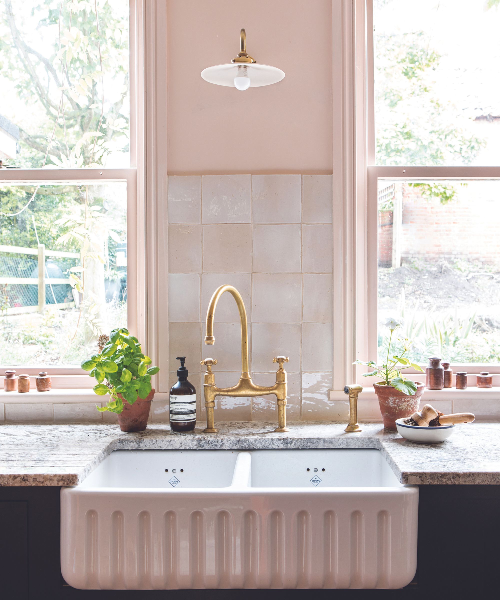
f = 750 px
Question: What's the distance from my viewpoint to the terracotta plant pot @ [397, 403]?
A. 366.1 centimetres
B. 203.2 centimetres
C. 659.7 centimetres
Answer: B

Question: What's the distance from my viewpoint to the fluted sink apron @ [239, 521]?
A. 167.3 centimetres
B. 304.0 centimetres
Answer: A

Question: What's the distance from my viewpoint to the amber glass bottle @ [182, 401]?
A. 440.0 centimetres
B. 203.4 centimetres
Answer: B

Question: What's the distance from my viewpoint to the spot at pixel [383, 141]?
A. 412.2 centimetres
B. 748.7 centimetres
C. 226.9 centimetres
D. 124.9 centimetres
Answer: C

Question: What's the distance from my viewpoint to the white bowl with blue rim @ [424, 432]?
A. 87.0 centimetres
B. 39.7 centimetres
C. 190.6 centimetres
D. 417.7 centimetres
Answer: C

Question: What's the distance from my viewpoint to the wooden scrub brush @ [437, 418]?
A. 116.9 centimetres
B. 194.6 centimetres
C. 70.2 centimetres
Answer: B

